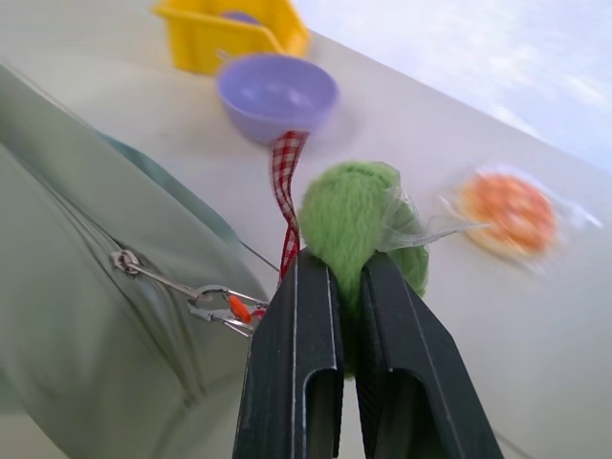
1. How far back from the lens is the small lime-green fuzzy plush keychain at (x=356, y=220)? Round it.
about 8 cm
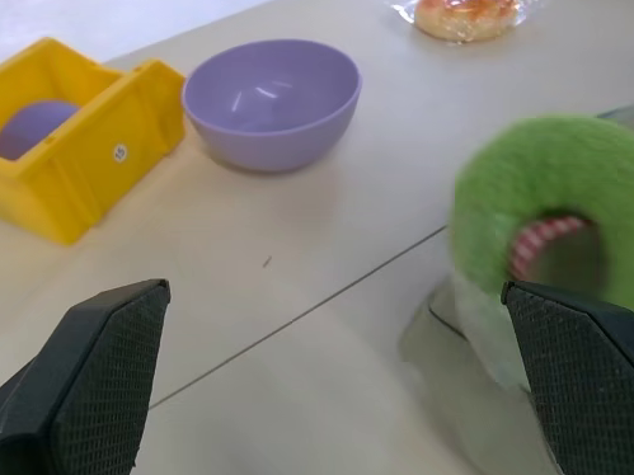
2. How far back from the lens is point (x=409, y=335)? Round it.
about 26 cm
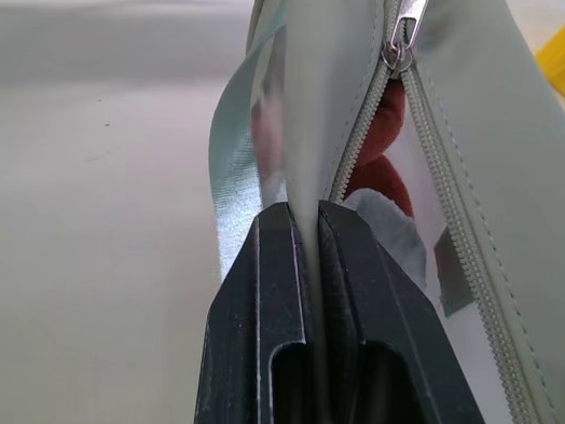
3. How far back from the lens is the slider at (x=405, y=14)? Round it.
about 11 cm
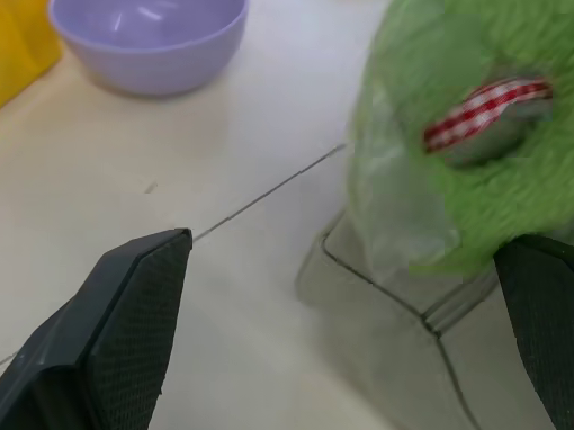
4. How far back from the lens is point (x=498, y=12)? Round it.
about 7 cm
